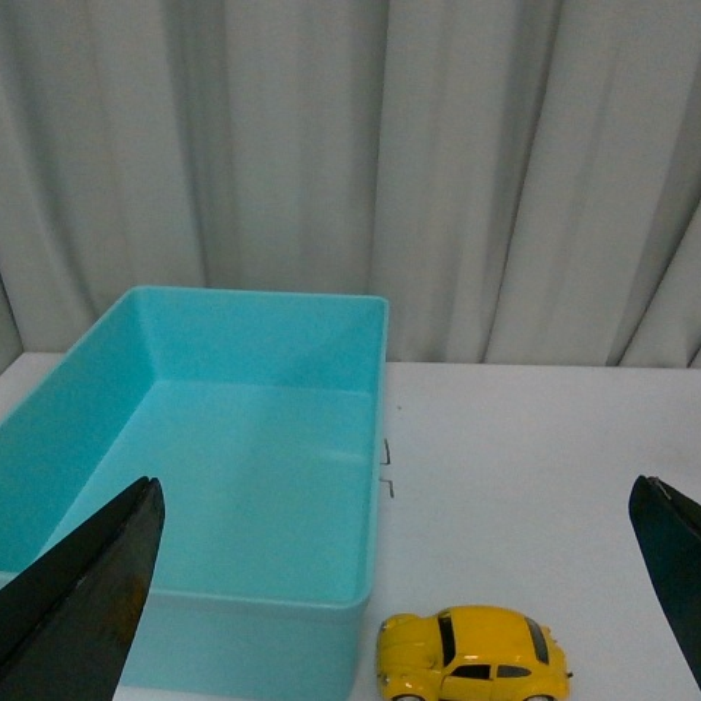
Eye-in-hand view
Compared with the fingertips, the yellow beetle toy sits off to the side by 6.2 cm right.
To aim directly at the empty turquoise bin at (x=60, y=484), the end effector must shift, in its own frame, down.
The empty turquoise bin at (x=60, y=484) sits 38.6 cm from the gripper's fingertips.
